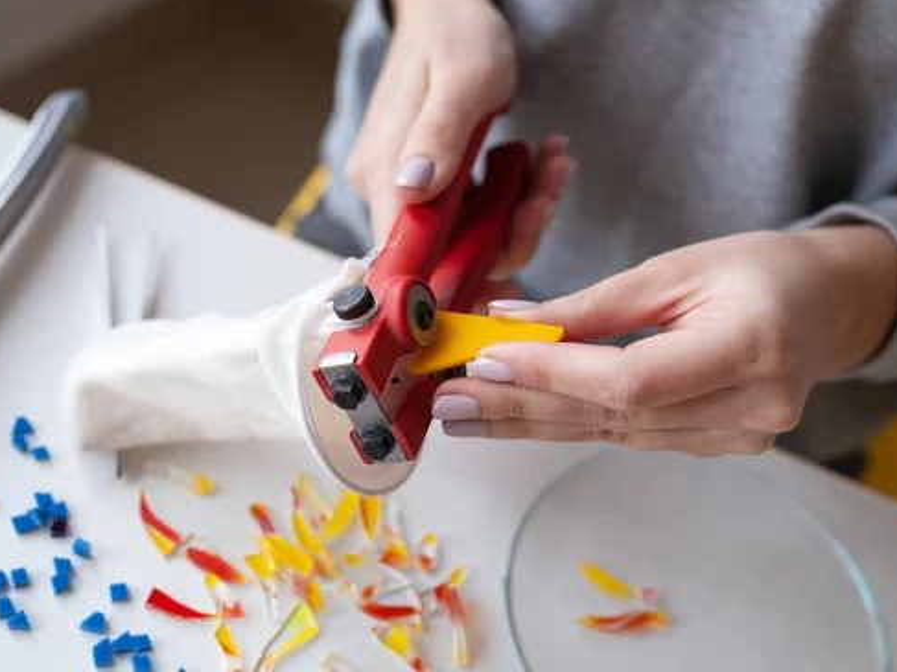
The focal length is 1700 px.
<question>Figure out the length of the yellow glass piece at (474,339). Report lengths in cm.</question>
<answer>5.9 cm</answer>
<question>Need the farther of the metal object on table at (113,293) and the yellow glass piece at (474,339) from the camera.</question>
<answer>The metal object on table</answer>
